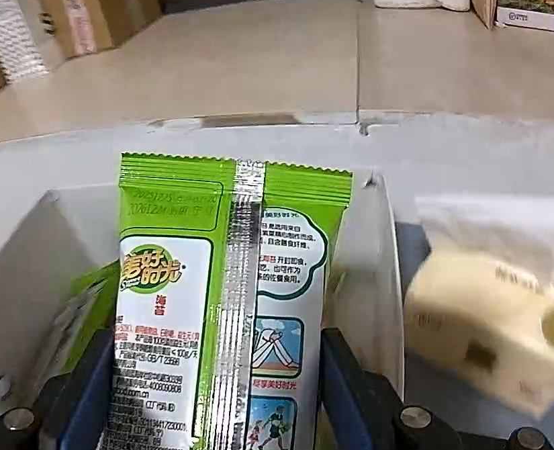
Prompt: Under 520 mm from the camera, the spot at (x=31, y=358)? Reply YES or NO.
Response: YES.

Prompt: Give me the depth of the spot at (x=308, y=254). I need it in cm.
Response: 12.2 cm.

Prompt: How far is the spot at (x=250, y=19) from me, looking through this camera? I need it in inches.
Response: 24.6 in.

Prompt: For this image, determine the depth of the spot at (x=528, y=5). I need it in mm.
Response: 457 mm.

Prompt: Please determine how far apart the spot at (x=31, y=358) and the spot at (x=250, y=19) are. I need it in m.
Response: 0.589 m.

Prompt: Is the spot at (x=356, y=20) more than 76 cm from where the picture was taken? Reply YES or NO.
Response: NO.

